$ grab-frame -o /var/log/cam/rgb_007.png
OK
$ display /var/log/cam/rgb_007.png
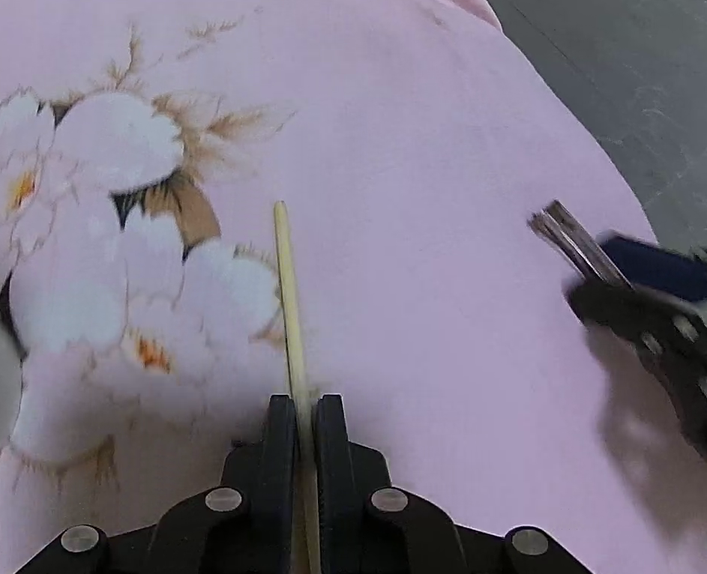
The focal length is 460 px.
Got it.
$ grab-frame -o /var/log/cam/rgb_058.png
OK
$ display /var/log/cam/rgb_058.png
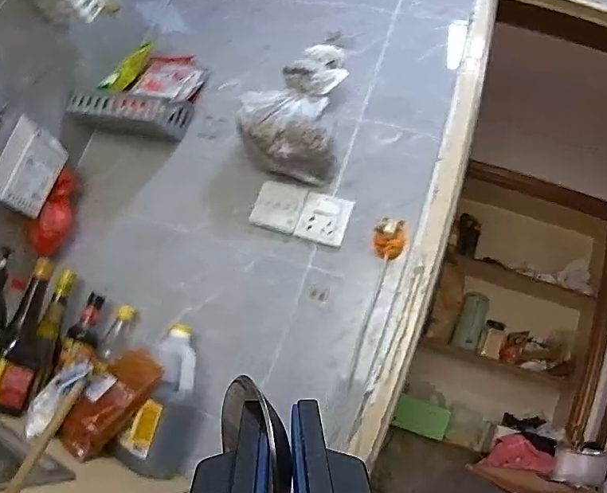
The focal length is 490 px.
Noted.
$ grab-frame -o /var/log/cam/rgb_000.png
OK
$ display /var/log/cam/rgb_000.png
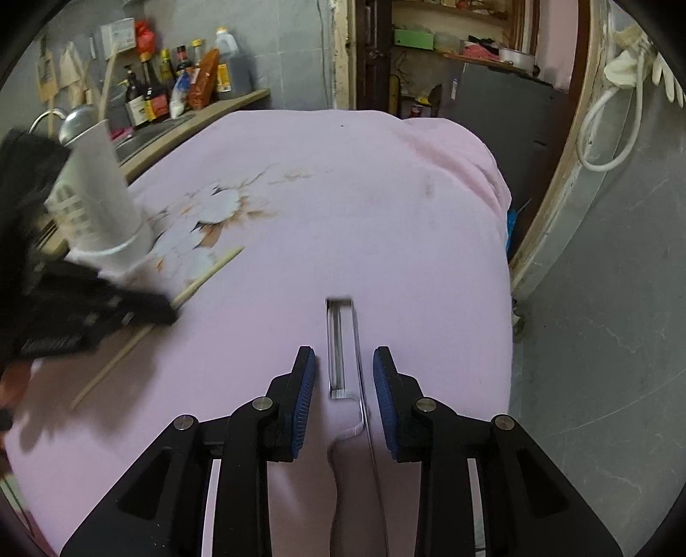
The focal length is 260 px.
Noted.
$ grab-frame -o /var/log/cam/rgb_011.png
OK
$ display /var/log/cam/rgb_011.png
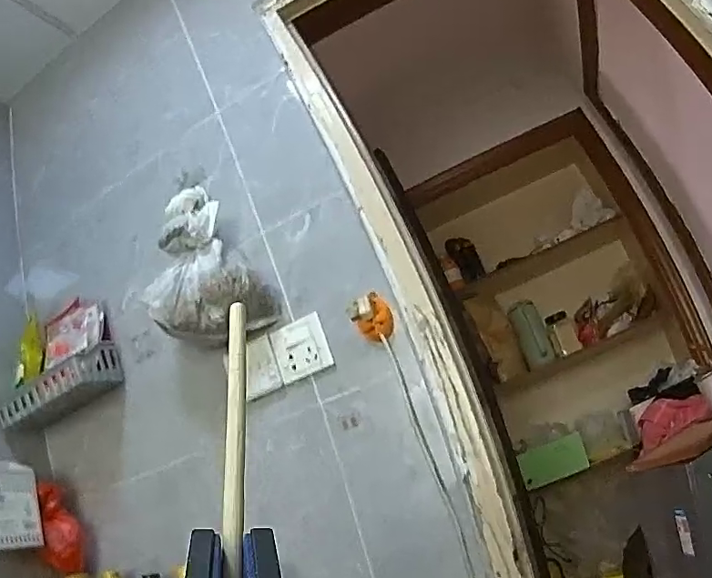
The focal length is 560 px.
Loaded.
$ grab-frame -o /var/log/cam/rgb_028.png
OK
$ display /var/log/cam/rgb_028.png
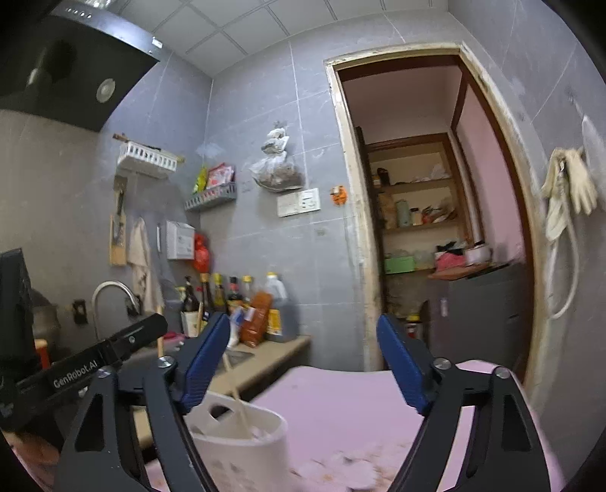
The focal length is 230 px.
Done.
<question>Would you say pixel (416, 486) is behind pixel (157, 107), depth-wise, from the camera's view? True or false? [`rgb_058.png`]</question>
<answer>true</answer>
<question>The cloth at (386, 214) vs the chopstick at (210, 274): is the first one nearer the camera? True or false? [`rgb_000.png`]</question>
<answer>false</answer>
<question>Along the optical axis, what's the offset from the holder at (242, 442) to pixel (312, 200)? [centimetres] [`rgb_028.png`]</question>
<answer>72.7</answer>
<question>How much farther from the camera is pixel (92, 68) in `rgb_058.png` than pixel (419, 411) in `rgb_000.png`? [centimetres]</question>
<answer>90.2</answer>
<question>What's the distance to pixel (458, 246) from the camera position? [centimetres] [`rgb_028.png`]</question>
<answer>164.8</answer>
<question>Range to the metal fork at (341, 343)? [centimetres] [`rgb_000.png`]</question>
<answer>13.8</answer>
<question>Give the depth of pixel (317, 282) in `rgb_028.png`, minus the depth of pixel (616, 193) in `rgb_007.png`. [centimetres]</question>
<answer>61.9</answer>
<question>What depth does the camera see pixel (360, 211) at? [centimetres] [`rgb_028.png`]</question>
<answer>79.8</answer>
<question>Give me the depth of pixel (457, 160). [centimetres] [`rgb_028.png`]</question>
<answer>161.8</answer>
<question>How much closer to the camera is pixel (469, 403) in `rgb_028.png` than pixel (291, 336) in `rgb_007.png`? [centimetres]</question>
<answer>7.5</answer>
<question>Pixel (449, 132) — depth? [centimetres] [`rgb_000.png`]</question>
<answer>28.0</answer>
